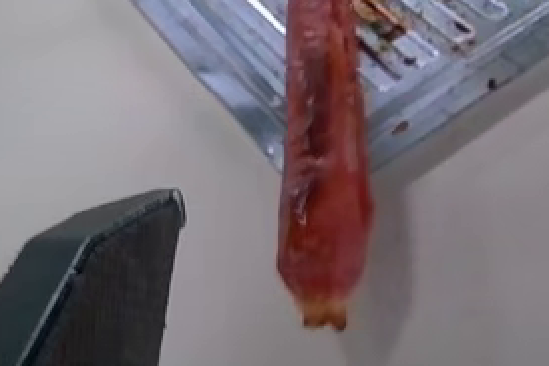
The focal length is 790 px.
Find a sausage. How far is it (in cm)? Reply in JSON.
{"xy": [323, 154], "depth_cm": 16.5}
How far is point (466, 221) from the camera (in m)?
0.181
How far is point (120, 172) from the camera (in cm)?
19.6
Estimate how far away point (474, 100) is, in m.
0.203
